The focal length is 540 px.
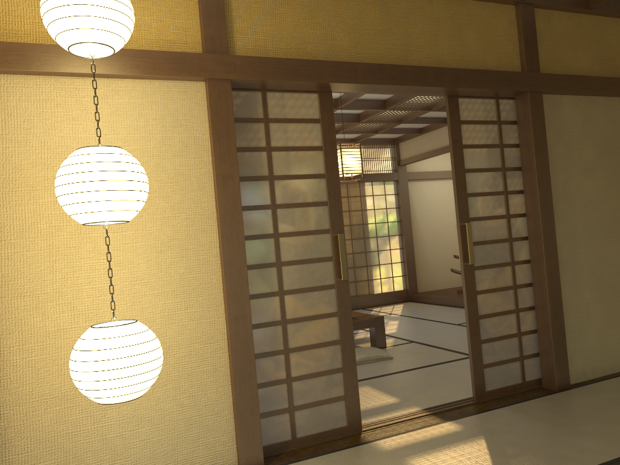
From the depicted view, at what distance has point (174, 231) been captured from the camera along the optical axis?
2973 millimetres

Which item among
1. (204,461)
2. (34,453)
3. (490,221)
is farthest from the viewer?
(490,221)

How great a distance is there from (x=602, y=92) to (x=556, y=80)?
19.9 inches

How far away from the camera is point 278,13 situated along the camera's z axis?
3.29 metres

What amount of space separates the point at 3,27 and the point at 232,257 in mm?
1640

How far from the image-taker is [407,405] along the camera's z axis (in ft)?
12.8

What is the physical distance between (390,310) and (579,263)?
4785 mm

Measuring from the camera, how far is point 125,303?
2851 mm

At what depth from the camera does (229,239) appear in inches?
120

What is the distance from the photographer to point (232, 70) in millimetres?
3079

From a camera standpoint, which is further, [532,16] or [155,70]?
[532,16]

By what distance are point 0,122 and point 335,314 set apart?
2.17 metres

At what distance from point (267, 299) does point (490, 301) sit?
5.71 ft

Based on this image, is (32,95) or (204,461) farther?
(204,461)

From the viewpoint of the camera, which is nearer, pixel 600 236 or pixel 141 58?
pixel 141 58

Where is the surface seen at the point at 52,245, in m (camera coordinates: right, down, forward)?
(-1.31, 0.07, 2.73)

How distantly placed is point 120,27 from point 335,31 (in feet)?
5.37

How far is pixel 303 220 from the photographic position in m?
3.42

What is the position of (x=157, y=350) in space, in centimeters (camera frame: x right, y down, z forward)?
(-62, 48, 217)

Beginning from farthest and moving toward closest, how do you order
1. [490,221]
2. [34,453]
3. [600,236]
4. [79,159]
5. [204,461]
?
[600,236] → [490,221] → [204,461] → [34,453] → [79,159]

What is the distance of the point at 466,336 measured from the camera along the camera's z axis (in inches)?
243

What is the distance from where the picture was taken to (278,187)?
11.0ft

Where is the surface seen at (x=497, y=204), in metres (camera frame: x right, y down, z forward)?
(1.42, -0.21, 4.06)
